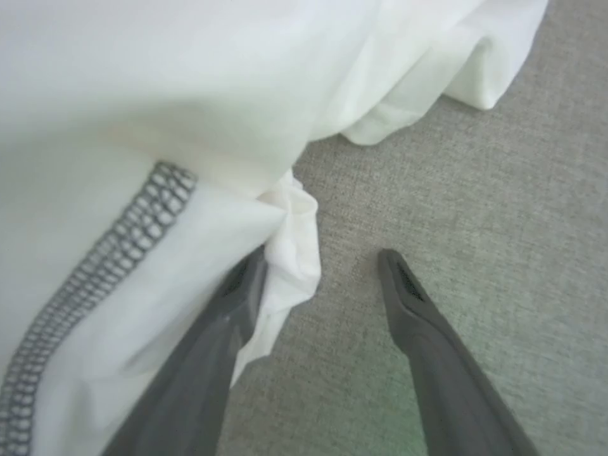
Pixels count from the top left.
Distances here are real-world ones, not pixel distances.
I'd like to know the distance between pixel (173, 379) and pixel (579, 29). 17.2 cm.
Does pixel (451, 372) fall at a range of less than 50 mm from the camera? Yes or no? No.
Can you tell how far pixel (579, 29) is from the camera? 10.8 cm.
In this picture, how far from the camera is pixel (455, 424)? 5.8 cm.
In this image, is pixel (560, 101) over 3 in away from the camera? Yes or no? Yes.
